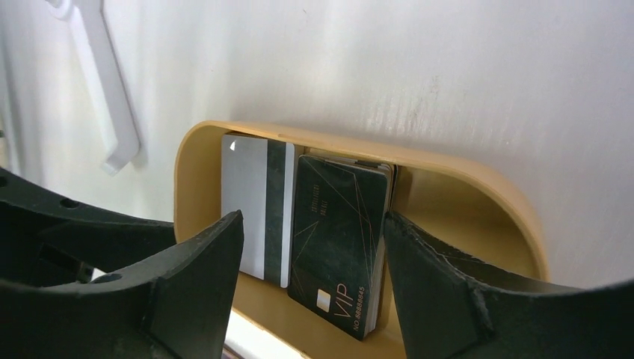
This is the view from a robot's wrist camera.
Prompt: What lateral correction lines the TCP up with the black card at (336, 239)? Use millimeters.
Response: Right 13 millimeters.

